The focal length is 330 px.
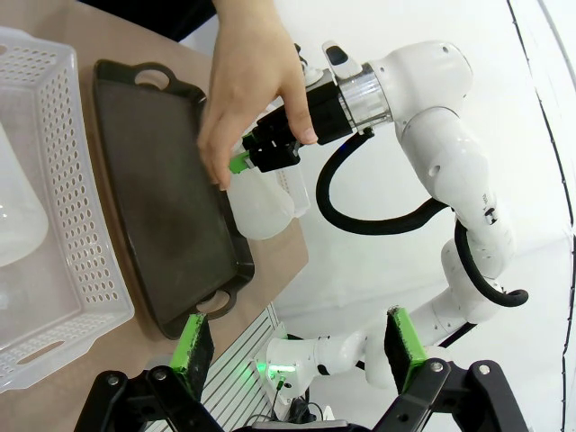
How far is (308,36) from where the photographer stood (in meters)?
1.528

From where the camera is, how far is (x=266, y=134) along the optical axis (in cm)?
38.2

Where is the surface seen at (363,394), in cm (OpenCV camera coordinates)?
(51.1, 117.7, 195.5)

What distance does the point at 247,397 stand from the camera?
0.791 metres

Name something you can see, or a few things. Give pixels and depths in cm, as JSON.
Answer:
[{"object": "held flask", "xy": [262, 202], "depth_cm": 47.1}]

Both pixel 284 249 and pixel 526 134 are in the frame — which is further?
pixel 526 134

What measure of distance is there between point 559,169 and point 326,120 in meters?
1.967

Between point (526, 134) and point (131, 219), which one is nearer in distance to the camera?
point (131, 219)

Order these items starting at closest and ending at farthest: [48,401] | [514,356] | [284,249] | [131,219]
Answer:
1. [48,401]
2. [131,219]
3. [284,249]
4. [514,356]

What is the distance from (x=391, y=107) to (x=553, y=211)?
6.328ft

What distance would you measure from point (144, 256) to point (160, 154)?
17.0 centimetres

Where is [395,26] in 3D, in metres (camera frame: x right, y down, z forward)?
(0.568, -1.021, 1.442)

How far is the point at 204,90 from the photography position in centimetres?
65.2

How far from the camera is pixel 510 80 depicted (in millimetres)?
1424

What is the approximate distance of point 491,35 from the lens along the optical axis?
136.7 centimetres

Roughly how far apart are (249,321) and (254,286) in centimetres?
8.6

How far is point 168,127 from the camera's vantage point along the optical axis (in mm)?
508

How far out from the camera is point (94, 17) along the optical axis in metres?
0.371
